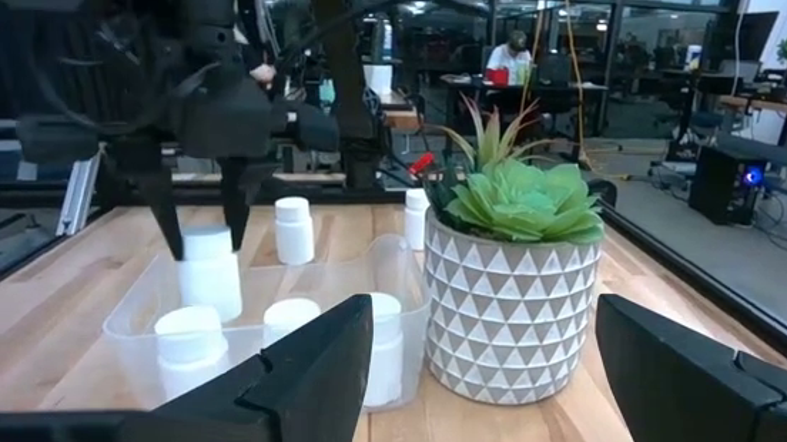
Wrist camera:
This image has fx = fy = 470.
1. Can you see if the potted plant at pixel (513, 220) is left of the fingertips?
No.
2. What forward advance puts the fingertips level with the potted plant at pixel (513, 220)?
Still 7.0 inches.
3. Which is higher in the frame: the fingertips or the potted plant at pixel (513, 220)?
The potted plant at pixel (513, 220) is higher in the frame.
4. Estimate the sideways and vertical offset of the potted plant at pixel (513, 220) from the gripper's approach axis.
The gripper should go 1.1 inches right and 1.3 inches down.
